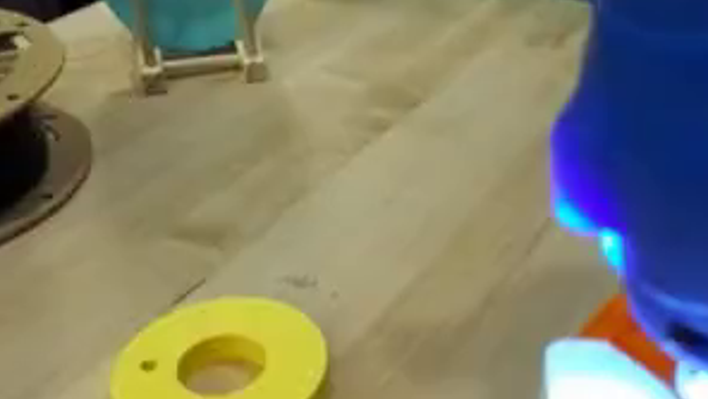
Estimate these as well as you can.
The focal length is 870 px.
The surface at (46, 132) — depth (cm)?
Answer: Around 58.0 cm.
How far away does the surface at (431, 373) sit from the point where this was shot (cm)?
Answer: That's 38.9 cm.
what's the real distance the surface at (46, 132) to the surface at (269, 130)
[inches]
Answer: 5.2 in
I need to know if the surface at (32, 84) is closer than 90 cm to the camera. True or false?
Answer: true
